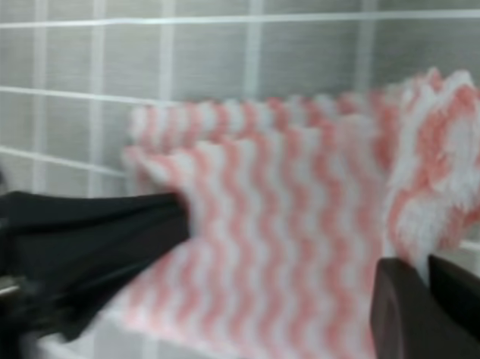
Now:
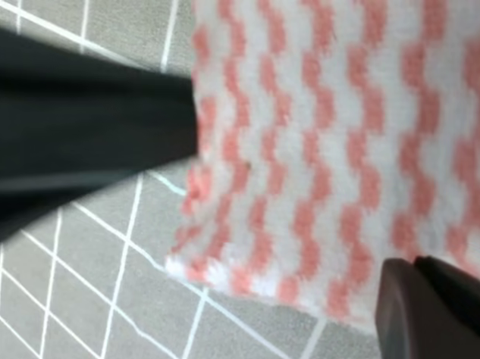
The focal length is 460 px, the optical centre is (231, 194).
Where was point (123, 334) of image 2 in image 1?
out of view
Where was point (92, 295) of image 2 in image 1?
out of view
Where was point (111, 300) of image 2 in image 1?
out of view
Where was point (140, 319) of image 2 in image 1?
out of view
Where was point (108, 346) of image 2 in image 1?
out of view
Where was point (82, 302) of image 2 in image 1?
out of view
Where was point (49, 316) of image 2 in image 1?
out of view
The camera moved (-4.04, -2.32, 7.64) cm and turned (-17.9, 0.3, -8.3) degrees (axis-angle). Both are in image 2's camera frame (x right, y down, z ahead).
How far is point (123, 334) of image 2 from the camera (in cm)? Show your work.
Same point in image 1: out of view, so can't triangulate
Depth by eye ≈ 23.3 cm
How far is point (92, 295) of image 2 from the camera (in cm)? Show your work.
Same point in image 1: out of view, so can't triangulate
Depth by eye ≈ 24.0 cm
